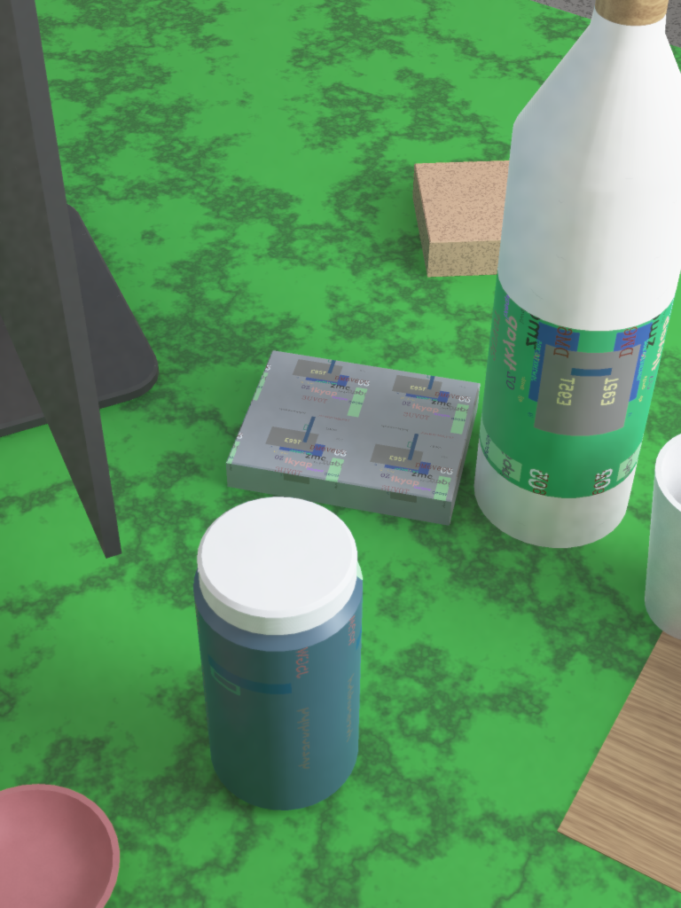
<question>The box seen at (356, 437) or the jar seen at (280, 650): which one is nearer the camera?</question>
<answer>the jar</answer>
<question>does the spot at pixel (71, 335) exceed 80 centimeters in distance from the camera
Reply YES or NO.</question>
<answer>NO</answer>
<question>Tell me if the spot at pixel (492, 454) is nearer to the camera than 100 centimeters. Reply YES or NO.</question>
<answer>YES</answer>
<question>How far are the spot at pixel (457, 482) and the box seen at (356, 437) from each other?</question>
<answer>about 6.4 centimeters</answer>
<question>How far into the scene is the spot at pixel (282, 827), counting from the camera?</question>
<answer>about 63.9 centimeters</answer>
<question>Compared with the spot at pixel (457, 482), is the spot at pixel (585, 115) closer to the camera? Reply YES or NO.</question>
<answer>YES</answer>
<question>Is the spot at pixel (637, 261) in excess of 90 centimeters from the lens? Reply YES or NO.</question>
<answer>NO</answer>
